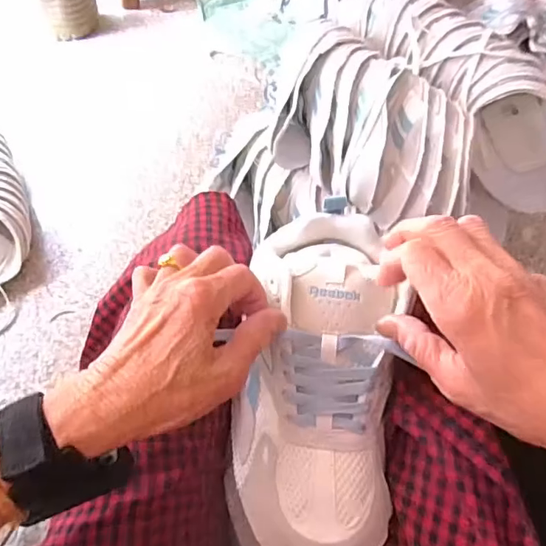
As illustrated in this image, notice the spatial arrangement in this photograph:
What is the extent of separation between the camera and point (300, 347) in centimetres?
34.1

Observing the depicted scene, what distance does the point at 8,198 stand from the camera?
893mm

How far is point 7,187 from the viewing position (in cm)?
91.9

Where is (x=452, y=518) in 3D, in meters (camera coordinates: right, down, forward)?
(0.109, 0.150, 0.329)

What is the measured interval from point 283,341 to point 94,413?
0.441 feet

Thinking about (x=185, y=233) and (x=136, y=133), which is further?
(x=136, y=133)

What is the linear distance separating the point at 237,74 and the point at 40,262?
0.735 metres

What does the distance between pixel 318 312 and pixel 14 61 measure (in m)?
1.484

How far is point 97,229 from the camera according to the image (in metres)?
0.994

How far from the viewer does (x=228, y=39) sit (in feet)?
4.690

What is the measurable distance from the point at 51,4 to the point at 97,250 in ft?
2.731

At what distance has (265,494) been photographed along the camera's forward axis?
0.340 m

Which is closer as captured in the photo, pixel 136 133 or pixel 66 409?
pixel 66 409

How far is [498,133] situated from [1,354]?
35.39 inches

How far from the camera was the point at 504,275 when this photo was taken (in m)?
0.274

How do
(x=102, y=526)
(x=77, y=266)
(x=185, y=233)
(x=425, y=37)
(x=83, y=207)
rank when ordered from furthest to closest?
1. (x=83, y=207)
2. (x=77, y=266)
3. (x=425, y=37)
4. (x=185, y=233)
5. (x=102, y=526)

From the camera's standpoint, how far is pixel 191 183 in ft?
3.534

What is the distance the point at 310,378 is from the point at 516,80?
62.0 cm

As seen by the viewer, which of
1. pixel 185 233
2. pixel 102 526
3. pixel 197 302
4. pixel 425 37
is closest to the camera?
pixel 197 302

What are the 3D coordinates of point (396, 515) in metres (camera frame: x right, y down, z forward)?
(0.079, 0.157, 0.343)

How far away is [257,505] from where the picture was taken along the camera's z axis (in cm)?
34.2

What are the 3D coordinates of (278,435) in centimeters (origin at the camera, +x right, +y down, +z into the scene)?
(0.3, 10.8, 34.2)
